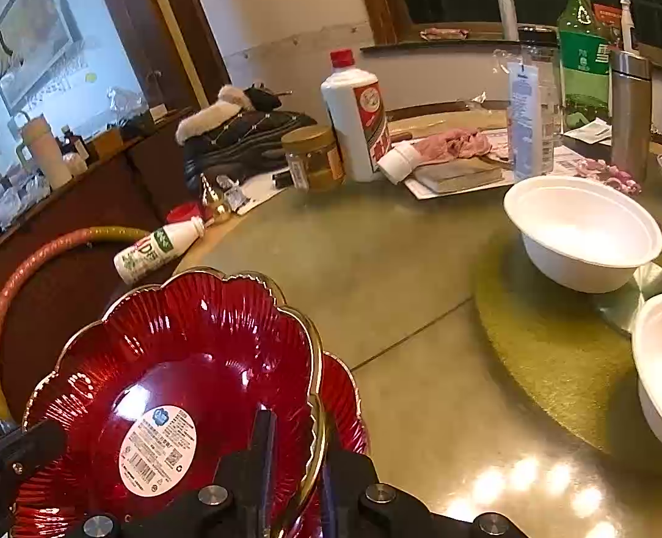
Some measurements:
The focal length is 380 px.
1. Compute the depth of the spot at column 156, row 371 in camera coordinates. Give it in mm.
173
2. From the camera's point of view, is the spot at column 184, row 216 or the spot at column 456, row 373 farther away?
spot at column 184, row 216
3. Guess how far the spot at column 231, row 300 is from the lens. Give it in mm.
168
4. Find the distance between the spot at column 116, row 44 and the camera. Give it in mm.
1278
5. Compare the spot at column 52, row 308 with the spot at column 231, row 263: which one is closer to the camera?
spot at column 231, row 263
